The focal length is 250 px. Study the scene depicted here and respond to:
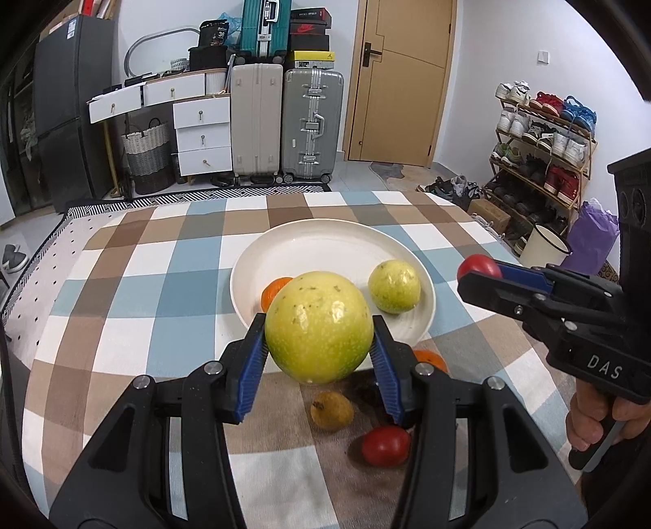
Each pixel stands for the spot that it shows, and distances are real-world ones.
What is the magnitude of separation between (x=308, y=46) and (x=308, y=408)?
191.7 centimetres

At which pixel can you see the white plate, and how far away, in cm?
(326,240), 35.7 cm

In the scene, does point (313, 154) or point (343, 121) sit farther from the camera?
point (343, 121)

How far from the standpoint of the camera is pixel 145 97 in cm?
113.5

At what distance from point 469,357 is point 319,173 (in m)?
1.655

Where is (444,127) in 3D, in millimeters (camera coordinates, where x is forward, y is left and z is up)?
(2236, -1375, 1404)

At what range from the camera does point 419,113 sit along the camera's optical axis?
209.9 centimetres

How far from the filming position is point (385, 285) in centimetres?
25.1

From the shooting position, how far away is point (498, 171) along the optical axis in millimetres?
1610

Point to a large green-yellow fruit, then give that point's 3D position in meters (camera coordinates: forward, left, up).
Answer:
[320,328], at (0.095, -0.001, -0.028)

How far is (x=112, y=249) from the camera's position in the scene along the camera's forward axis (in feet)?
1.061

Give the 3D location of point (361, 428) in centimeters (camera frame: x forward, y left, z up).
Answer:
(17.8, -3.7, -15.0)

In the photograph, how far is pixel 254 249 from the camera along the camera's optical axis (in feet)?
1.038

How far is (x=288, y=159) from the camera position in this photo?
1.644 meters

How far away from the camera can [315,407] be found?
0.557 ft

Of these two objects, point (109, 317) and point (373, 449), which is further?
point (109, 317)

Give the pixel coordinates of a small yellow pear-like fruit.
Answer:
(332,409)

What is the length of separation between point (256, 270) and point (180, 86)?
1.642m

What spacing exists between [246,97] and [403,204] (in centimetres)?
136.7

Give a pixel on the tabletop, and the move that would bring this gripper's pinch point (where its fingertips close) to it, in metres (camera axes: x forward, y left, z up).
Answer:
(122, 293), offset (0.127, 0.263, -0.016)

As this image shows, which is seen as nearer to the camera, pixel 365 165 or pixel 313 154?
pixel 313 154
